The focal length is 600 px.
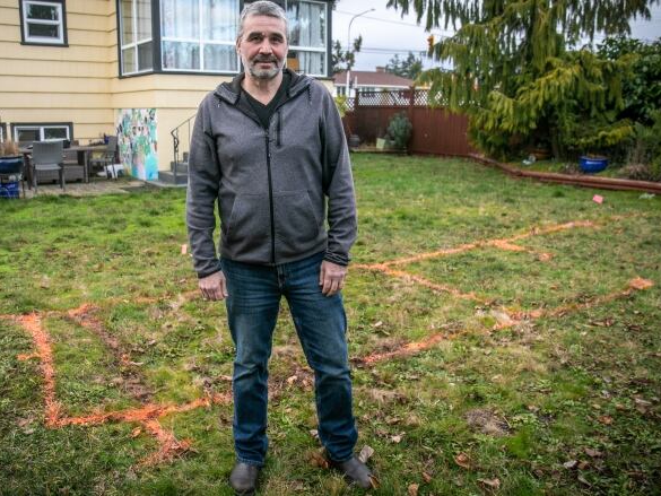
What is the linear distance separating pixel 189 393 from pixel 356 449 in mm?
1117

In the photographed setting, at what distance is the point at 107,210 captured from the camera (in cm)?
940

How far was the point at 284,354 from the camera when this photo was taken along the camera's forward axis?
416cm

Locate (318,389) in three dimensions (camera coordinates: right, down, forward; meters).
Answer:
(-0.06, 0.64, 2.75)

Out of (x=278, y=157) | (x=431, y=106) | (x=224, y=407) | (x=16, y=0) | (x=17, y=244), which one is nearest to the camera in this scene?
(x=278, y=157)

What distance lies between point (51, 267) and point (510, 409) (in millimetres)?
4865

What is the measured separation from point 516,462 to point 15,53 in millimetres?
13653

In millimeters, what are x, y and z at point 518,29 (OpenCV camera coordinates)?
(4303, -5022, 14153)

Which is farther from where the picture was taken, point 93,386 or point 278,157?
point 93,386

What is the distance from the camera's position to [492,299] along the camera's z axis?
5.38 m

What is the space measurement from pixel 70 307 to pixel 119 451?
238 centimetres

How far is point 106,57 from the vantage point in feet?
46.1

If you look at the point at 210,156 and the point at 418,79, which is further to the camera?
the point at 418,79

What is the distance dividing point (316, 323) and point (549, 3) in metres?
13.2

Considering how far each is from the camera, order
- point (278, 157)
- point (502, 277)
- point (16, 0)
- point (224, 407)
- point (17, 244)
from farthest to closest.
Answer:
point (16, 0) → point (17, 244) → point (502, 277) → point (224, 407) → point (278, 157)

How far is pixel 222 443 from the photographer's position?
3113 millimetres

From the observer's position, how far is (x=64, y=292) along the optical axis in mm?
5437

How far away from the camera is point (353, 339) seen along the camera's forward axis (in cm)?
446

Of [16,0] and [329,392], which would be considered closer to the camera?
[329,392]

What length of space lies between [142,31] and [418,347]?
11127 millimetres

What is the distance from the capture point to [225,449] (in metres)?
3.06

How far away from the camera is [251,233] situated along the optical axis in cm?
253

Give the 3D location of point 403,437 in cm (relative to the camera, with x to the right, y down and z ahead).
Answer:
(39, 101, 325)
